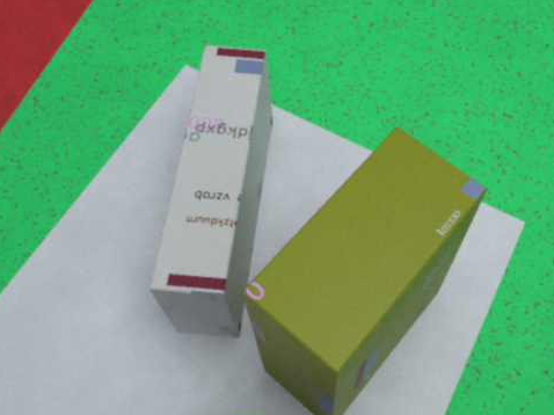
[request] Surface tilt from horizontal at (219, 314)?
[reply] 90 deg.
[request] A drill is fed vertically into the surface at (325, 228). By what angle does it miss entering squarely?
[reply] 0 deg.
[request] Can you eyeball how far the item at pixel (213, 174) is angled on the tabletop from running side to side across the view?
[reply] 83 deg.
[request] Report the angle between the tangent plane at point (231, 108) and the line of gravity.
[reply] 90 deg.
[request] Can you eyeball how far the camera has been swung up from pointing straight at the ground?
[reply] 25 deg.
